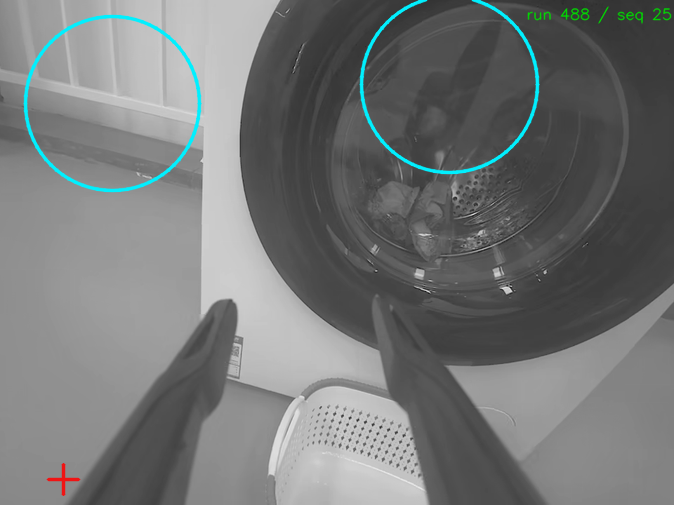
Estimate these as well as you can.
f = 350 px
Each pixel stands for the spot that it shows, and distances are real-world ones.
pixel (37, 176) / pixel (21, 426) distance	39 inches
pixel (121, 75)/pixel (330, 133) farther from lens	pixel (121, 75)
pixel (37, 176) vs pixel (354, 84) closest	pixel (354, 84)
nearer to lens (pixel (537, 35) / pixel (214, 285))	pixel (537, 35)
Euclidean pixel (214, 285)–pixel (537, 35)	19 inches
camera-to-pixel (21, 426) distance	19 inches
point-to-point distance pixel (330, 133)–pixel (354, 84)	2 inches
